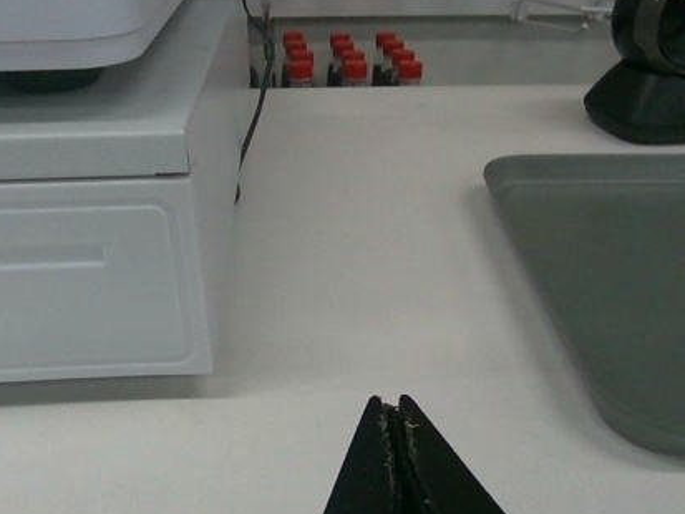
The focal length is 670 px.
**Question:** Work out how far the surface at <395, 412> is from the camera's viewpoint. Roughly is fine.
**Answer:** Approximately 9 cm.

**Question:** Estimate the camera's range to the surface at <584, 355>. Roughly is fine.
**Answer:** 29 cm, roughly.

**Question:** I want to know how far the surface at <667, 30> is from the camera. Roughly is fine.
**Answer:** The surface at <667, 30> sits about 52 cm away.

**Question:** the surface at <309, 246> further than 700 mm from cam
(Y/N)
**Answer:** N.

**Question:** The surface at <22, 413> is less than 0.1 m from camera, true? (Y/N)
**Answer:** N.

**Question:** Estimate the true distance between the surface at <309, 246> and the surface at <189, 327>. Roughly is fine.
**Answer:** About 15 cm apart.

